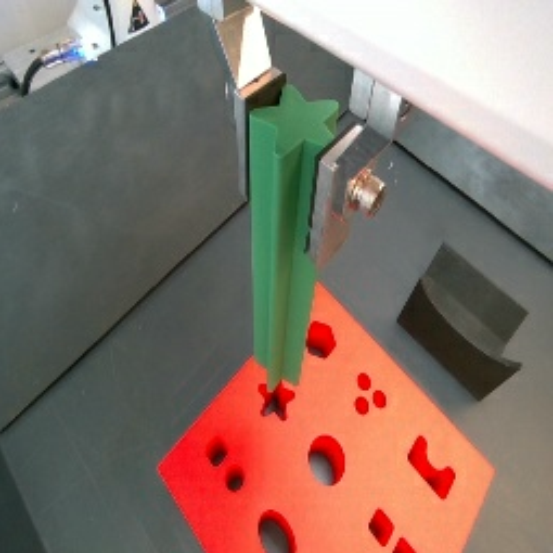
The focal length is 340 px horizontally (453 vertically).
> Depth reading at the red block at pixel (324, 489)? Measure in cm. Use a full sentence.
The red block at pixel (324, 489) sits 31.0 centimetres from the camera.
> Which is the more distant of pixel (237, 393) and pixel (419, 254)? Use a full sentence.
Between pixel (237, 393) and pixel (419, 254), the more distant from the lens is pixel (419, 254).
> Guess how far pixel (463, 489) is from the lens. Measure in cm. Use a full sentence.
Pixel (463, 489) sits 31.9 centimetres from the camera.
> How far into the scene is pixel (146, 354), counting from the camera? Measure in cm. Use a full sentence.
The range from the camera to pixel (146, 354) is 40.5 centimetres.
> So how far is pixel (155, 89) from the red block at pixel (324, 489)? Measure in cm. Use a full sentence.
Between pixel (155, 89) and the red block at pixel (324, 489), the distance is 39.2 centimetres.
> Is pixel (70, 324) nearer the camera than pixel (209, 96), or is it the reverse? Use a full sentence.
In this photo, of pixel (70, 324) and pixel (209, 96), the one closer to the camera is pixel (70, 324).
